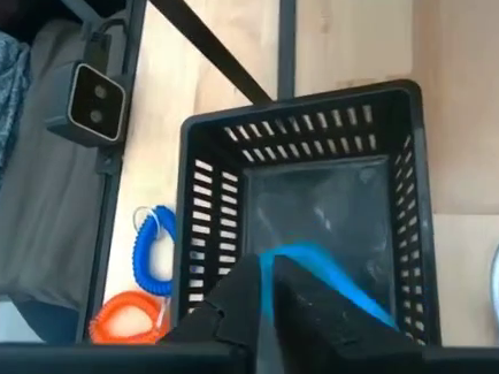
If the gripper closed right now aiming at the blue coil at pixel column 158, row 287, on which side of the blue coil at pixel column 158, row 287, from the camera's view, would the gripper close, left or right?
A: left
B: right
B
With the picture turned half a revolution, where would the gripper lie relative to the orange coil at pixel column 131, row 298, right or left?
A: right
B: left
B
